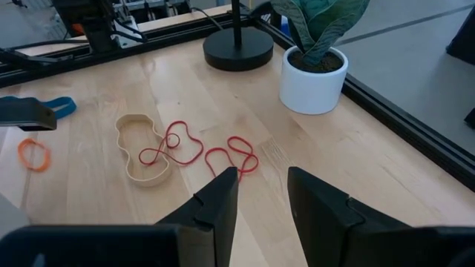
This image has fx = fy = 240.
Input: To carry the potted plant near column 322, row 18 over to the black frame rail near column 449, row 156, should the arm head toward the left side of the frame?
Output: no
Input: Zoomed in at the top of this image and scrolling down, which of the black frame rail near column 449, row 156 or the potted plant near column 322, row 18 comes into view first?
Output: the potted plant
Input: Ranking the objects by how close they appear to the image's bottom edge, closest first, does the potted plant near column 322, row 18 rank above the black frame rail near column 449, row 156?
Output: no
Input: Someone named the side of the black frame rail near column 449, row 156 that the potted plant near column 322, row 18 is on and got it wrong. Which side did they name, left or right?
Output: right
